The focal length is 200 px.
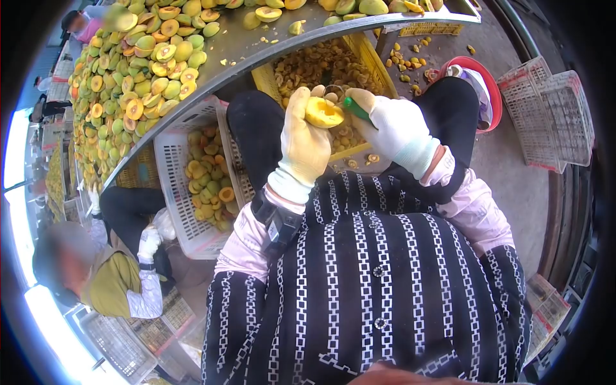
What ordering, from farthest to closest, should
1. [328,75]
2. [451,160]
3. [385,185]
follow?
[328,75]
[385,185]
[451,160]

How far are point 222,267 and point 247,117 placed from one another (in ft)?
0.883

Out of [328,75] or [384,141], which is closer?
[384,141]

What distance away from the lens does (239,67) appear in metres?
0.328

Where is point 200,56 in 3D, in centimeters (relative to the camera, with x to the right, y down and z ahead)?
(-27.8, -36.3, 37.1)

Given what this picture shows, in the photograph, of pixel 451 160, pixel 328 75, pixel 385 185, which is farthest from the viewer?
pixel 328 75

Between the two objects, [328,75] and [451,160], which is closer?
[451,160]

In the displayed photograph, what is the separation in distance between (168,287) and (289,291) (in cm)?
82.4

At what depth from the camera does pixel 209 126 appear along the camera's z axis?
2.316 ft

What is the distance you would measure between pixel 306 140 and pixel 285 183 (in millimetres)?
61

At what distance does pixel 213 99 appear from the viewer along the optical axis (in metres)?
0.504

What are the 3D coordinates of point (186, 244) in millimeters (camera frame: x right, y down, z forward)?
(-481, 207, 667)

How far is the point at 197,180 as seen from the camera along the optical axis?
0.721m

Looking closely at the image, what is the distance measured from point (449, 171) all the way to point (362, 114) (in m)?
0.135

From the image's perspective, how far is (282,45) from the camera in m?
0.302

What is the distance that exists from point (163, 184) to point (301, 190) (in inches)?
25.76

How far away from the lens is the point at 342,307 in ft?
0.533

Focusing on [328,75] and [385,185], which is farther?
[328,75]

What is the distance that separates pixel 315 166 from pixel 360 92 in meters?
0.116

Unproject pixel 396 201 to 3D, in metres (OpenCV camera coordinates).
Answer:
(0.152, 0.014, 0.304)

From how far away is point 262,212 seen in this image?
259 mm

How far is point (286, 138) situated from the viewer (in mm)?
235

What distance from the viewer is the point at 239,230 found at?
0.890ft
